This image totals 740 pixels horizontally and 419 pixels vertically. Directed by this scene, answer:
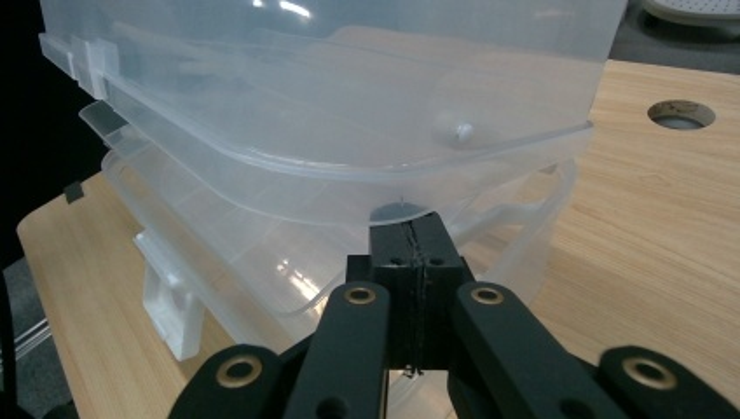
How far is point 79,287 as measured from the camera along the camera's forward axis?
1.186ft

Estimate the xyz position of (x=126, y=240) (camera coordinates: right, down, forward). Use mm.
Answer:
(-256, 32, 397)

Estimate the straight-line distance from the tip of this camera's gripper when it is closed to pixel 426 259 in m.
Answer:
0.03

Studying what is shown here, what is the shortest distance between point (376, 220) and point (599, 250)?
23.1cm

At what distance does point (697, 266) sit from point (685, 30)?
1.85 m

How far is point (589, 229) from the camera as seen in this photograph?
0.28 m

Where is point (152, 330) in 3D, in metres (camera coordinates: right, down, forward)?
(-0.175, 0.098, 0.305)

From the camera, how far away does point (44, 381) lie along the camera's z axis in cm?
100.0

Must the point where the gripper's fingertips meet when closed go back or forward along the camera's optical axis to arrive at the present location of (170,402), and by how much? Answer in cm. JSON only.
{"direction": "forward", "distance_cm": 14.7}

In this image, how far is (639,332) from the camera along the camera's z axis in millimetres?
225

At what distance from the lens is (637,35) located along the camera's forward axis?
1.59 m

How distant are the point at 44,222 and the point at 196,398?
0.55m

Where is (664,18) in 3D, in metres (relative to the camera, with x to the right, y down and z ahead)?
(1.211, -0.785, 1.547)

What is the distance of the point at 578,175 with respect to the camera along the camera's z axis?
324mm

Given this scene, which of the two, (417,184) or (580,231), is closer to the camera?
(417,184)

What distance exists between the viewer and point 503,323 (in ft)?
0.21

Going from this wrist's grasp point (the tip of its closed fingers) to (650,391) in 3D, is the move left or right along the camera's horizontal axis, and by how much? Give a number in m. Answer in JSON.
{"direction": "right", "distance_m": 0.029}

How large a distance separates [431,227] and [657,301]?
218 millimetres

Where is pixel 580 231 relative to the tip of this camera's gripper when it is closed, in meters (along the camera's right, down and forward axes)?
(0.150, 0.010, 0.172)

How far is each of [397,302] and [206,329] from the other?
10.20 inches

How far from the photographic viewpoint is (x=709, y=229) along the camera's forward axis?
0.26 metres

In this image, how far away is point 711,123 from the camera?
33.5 centimetres

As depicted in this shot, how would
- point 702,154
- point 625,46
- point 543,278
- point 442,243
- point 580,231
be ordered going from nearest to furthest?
point 442,243 → point 543,278 → point 580,231 → point 702,154 → point 625,46

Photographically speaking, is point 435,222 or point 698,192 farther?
point 698,192

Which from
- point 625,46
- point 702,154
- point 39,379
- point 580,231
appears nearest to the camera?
point 580,231

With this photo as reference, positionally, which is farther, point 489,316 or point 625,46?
point 625,46

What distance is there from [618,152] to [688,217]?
0.08 meters
